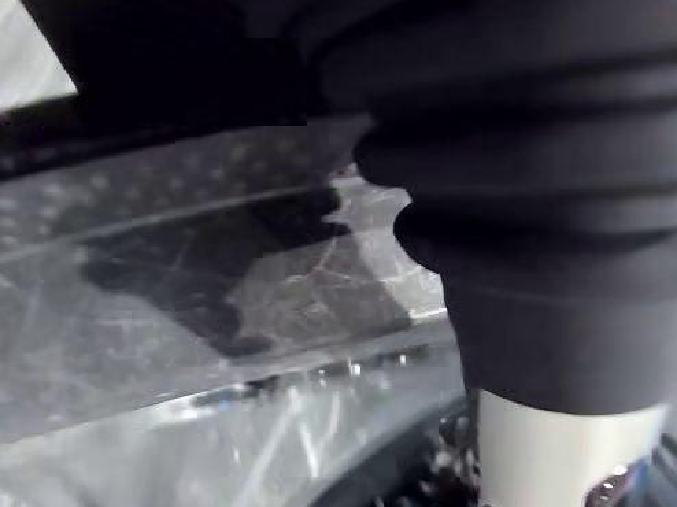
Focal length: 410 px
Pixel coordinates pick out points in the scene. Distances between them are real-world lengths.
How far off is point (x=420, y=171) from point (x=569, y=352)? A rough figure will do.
6 centimeters
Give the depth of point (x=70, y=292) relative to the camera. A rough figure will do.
13 centimeters
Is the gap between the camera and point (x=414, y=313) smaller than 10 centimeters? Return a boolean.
false
